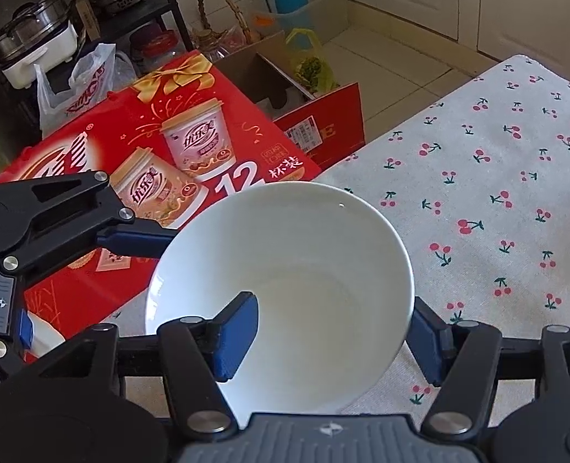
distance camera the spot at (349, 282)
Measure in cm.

16.1 centimetres

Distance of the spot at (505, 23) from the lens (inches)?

37.1 inches

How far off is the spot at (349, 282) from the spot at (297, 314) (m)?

0.025 metres

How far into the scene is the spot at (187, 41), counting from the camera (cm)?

116.0 centimetres

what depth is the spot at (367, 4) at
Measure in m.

1.412 metres

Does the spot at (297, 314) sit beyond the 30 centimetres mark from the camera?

no

